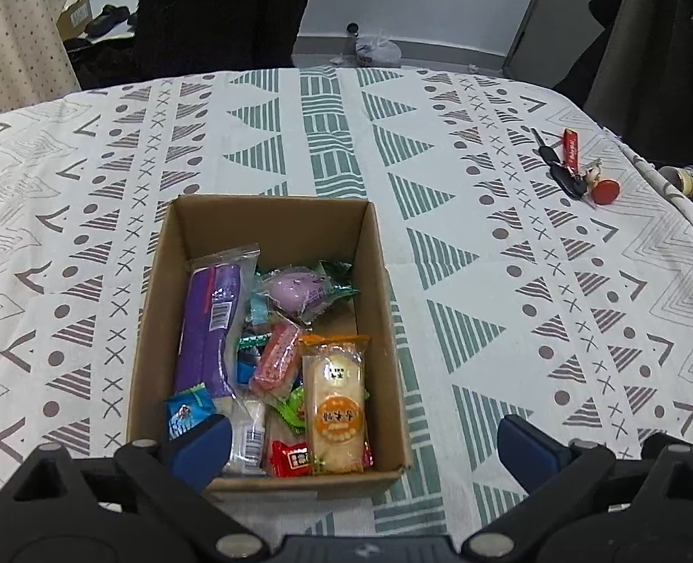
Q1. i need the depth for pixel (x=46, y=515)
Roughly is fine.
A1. around 5cm

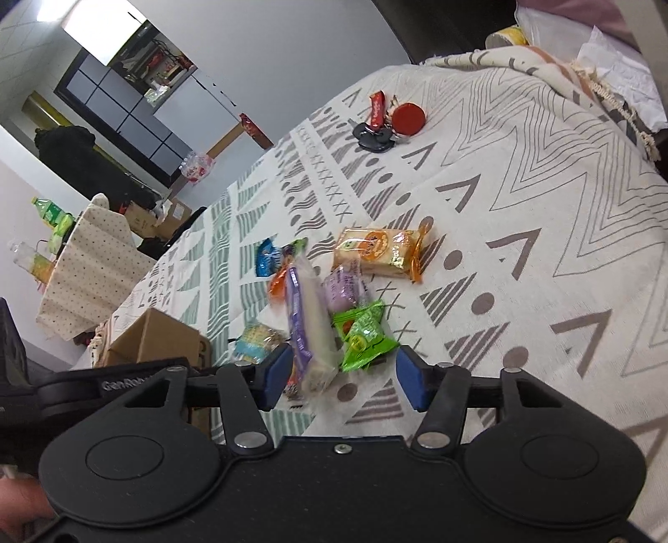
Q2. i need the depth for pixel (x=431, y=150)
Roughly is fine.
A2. around 31cm

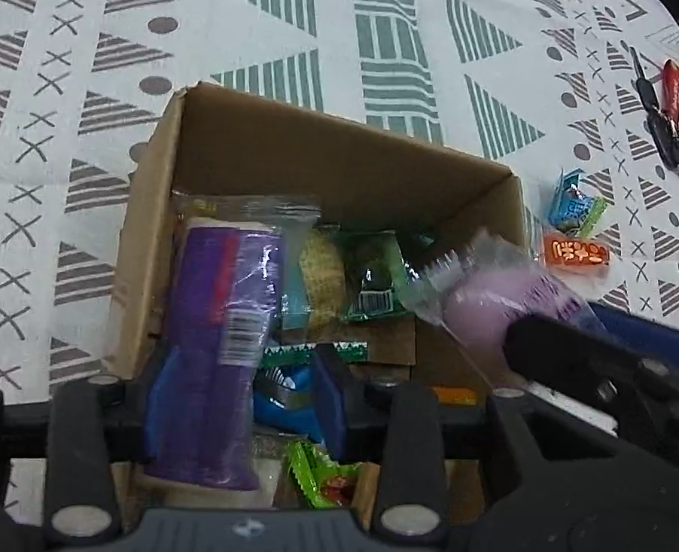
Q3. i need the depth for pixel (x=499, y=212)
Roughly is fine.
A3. around 25cm

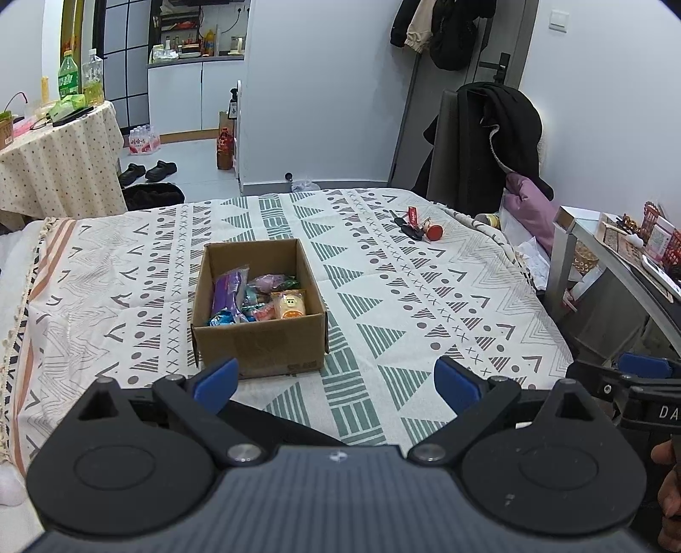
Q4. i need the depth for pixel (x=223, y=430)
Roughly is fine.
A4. around 7cm

